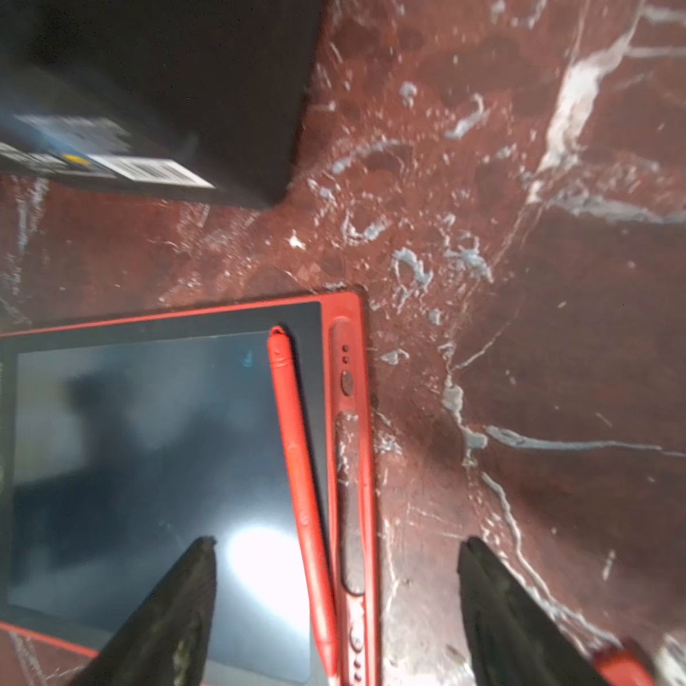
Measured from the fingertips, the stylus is 7.2 cm away.
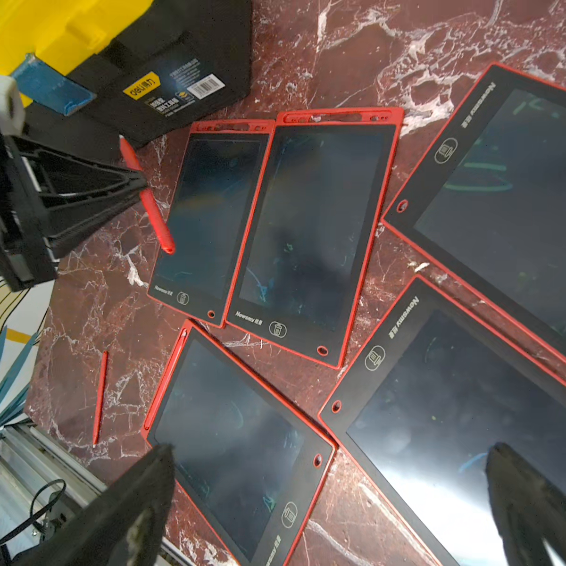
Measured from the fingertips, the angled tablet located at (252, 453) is 24.3 cm away.
